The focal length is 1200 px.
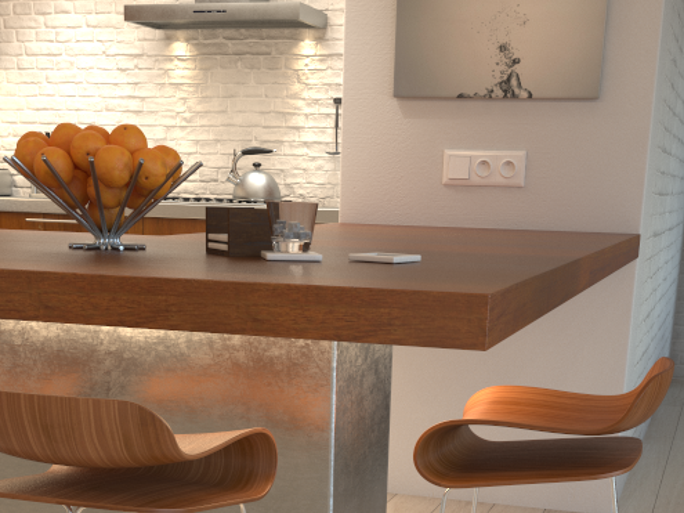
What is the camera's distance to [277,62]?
7.20m

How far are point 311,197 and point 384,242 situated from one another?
4283 millimetres

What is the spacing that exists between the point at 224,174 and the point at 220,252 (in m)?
5.11

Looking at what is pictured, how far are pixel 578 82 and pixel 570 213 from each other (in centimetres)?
39

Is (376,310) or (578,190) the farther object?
(578,190)

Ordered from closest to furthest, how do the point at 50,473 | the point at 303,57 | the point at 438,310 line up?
the point at 438,310
the point at 50,473
the point at 303,57

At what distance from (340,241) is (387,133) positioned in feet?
4.38

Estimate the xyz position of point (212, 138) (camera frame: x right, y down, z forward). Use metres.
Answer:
(-0.75, -0.64, 7.34)

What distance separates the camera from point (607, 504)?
4.01m

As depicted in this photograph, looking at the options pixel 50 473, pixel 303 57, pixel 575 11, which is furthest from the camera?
pixel 303 57

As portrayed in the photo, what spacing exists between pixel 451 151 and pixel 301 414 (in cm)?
215

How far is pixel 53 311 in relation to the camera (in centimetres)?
177

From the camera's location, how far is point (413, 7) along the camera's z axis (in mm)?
4126

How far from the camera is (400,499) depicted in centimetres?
415

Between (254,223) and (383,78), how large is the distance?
6.70 ft

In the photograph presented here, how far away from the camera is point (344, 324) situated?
164cm

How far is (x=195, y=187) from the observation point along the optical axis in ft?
24.2

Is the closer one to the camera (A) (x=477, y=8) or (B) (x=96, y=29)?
(A) (x=477, y=8)

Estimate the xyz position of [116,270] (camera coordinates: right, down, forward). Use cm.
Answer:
(-33, 2, 182)

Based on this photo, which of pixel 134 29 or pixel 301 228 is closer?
pixel 301 228

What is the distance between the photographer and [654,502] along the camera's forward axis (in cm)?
420

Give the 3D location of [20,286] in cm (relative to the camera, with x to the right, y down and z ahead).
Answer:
(-46, 4, 179)

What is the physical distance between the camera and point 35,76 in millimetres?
7656
